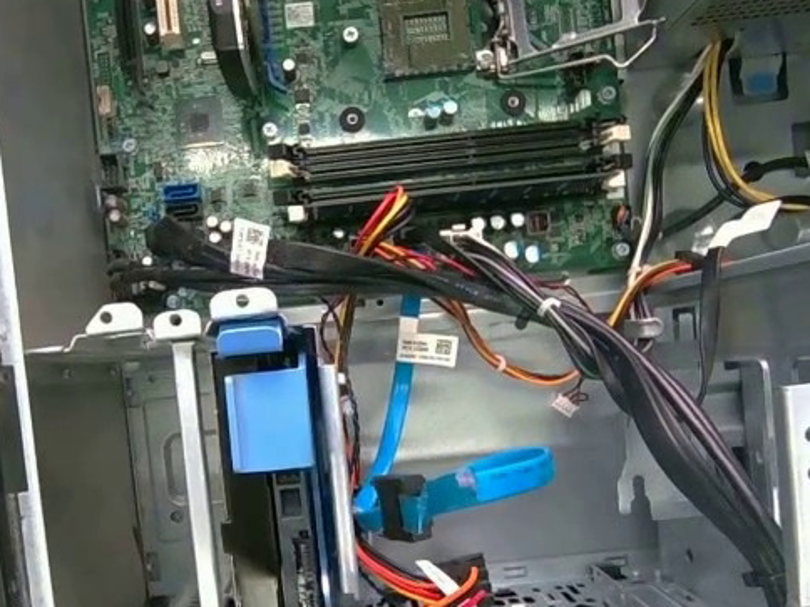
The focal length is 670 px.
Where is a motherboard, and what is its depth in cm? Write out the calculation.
Location: (273, 102)
Endpoints: (96, 125), (625, 125)
Apparent size = 625 - 96 = 529 px
Real size ~ 24.0 cm
Distance from the camera = focal length * real size / apparent size = 670 * 24.0 / 529 = 30.4 cm
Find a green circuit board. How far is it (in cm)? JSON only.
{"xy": [173, 124], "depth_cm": 30.9}
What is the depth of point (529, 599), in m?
0.31
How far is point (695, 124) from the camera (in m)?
0.31
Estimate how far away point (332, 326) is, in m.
0.27
